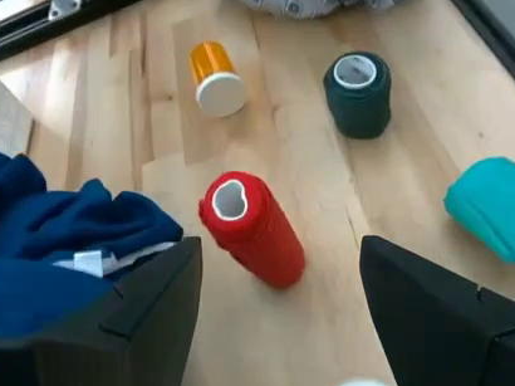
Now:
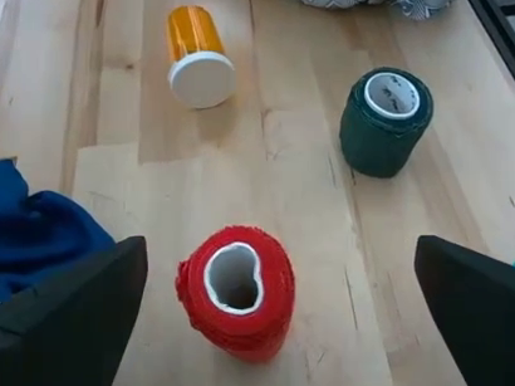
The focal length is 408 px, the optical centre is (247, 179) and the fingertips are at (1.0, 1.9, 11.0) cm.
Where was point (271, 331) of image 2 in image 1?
[259, 229]
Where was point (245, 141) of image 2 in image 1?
[262, 134]
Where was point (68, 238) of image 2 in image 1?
[141, 217]
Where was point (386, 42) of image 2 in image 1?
[365, 32]
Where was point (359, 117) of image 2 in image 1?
[335, 94]
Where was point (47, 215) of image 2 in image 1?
[125, 205]
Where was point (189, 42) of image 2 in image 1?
[206, 69]
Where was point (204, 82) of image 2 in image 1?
[220, 96]
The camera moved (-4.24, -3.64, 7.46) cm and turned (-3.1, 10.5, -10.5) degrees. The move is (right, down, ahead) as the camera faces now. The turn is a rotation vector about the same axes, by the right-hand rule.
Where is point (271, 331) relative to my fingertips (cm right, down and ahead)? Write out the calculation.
Same point in image 1: (259, 229)
Lens distortion: small
Without the rotation = (259, 229) rotated by (3.1, -10.5, 10.5) degrees = (177, 202)
Parallax in y = 202 - 331 = -129 px
Pixels from centre = 202 - 179 = 23 px
Depth = (focal length * move down - pixels from centre * move ahead) / parallax = (408 * (-3.64) - 23 * 7.46) / (-129) = (-1485.12 - 171.58) / (-129) = -1656.7 / (-129) = 12.8 cm
Right of the camera = (x - centre x) * depth / focal length = (271 - 247) * 12.8 / 408 = 0.8 cm
Down from the camera = (y - centre y) * depth / focal length = (331 - 179) * 12.8 / 408 = 4.8 cm
From the fingertips = (right, down, depth) - fingertips = (0.8, 4.8, 12.8) - (1.0, 1.9, 11.0) = (-0.2, 2.9, 1.8) cm
If I closed now, would that point be between the fingertips? no
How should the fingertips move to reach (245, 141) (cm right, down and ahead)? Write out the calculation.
Same point in image 1: (262, 134)
Lens distortion: small
Without the rotation = (262, 134) rotated by (3.1, -10.5, 10.5) degrees = (197, 108)
Parallax in x = 197 - 245 = -48 px
Pixels from centre = 197 - 247 = -50 px
Depth = (focal length * move right - pixels from centre * move ahead) / parallax = (408 * (-4.24) - (-50) * 7.46) / (-48) = (-1729.92 - (-373)) / (-48) = -1356.92 / (-48) = 28.3 cm
Right of the camera = (x - centre x) * depth / focal length = (245 - 247) * 28.3 / 408 = -0.1 cm
Down from the camera = (y - centre y) * depth / focal length = (141 - 179) * 28.3 / 408 = -2.6 cm
From the fingertips = (right, down, depth) - fingertips = (-0.1, -2.6, 28.3) - (1.0, 1.9, 11.0) = (-1.1, -4.5, 17.3) cm
If I closed now, would that point be between the fingertips? no
